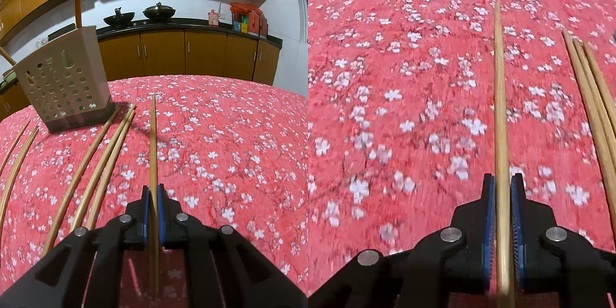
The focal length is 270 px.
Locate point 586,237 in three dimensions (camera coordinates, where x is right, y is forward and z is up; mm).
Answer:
(59, 117, -43)

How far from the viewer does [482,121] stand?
154 millimetres

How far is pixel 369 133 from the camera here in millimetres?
150

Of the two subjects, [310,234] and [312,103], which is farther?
[312,103]

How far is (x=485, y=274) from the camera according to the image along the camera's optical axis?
0.219 feet

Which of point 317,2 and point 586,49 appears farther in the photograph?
point 317,2

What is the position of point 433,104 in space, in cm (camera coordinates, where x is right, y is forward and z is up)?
(-1.7, 16.0, 2.9)

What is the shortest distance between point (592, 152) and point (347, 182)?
13.7 centimetres

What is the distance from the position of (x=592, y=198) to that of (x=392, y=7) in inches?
9.17

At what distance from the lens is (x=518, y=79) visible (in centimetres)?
17.2

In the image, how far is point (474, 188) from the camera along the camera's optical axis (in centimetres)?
13.2

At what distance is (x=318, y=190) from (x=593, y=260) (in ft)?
0.433

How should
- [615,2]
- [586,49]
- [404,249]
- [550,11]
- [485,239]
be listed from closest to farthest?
[485,239] → [404,249] → [586,49] → [550,11] → [615,2]

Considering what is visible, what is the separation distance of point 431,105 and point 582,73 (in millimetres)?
108

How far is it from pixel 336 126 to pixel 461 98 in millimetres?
81

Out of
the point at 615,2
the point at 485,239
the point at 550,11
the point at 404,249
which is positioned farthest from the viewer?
the point at 615,2

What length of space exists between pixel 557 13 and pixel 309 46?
0.772 ft

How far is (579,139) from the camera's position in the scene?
147 mm

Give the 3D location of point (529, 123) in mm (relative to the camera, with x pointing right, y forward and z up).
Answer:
(39, 153, 18)

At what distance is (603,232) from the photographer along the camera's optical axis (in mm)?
118

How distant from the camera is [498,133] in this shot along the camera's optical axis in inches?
5.62

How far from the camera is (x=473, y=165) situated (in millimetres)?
139

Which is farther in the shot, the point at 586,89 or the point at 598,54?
the point at 598,54
